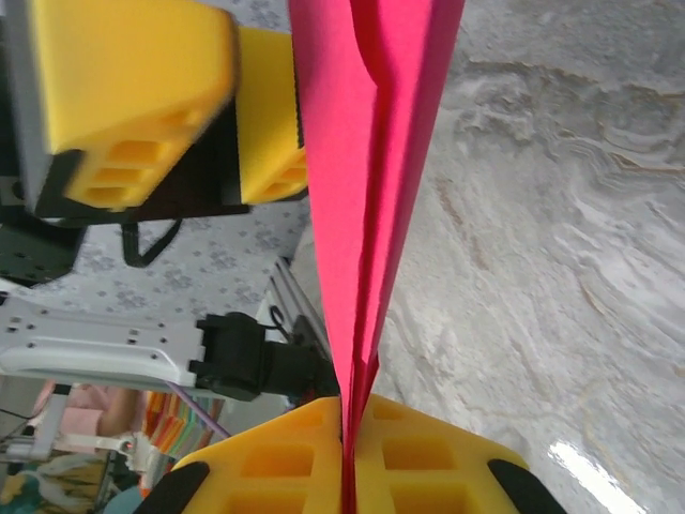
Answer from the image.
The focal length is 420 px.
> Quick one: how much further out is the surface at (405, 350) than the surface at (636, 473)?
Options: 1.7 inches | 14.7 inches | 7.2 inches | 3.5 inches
7.2 inches
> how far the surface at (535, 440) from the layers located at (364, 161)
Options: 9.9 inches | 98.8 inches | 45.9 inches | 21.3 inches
9.9 inches
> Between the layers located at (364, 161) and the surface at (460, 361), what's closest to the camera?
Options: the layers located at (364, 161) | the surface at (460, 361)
the layers located at (364, 161)
